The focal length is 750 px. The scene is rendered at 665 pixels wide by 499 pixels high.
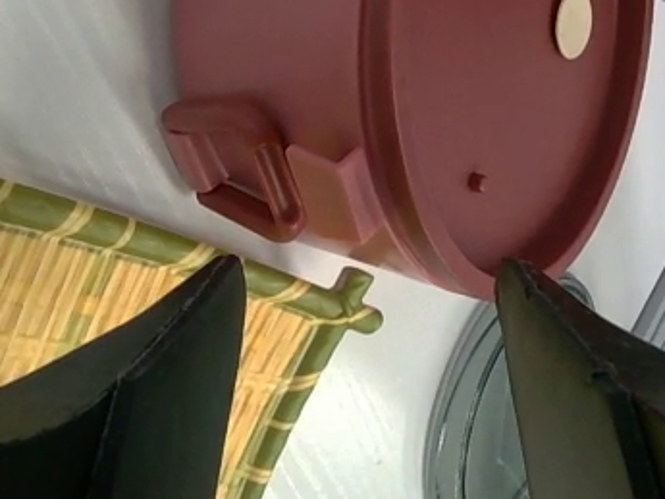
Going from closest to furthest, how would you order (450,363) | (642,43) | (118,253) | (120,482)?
(120,482), (118,253), (642,43), (450,363)

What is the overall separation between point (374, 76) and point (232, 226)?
3.15 inches

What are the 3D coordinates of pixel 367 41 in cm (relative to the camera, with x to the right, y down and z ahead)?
(0.7, -4.2, 15.0)

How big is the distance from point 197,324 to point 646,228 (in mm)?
443

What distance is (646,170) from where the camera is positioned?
1.531ft

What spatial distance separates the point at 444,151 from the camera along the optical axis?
17.8 cm

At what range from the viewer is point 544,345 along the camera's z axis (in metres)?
0.111

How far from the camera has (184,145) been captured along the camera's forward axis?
0.622 ft

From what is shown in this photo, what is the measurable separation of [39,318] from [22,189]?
1.21 inches

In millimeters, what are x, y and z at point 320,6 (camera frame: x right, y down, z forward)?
(-2, -51, 154)

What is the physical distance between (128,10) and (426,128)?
76 millimetres

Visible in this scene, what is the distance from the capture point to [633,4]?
0.234m

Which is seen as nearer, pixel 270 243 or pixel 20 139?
pixel 20 139

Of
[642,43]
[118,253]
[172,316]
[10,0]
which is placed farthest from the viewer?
[642,43]

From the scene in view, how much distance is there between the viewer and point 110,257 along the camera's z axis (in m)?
0.182

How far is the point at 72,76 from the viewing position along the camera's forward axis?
0.558ft

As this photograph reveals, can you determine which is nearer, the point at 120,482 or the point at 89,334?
the point at 120,482

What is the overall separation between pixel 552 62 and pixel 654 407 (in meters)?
0.154

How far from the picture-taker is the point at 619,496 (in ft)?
0.255

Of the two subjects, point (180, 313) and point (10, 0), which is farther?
point (10, 0)

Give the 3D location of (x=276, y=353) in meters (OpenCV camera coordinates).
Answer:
(-0.016, 0.030, 0.225)

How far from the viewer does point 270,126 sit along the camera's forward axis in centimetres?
17.0

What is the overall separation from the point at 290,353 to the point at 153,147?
74mm
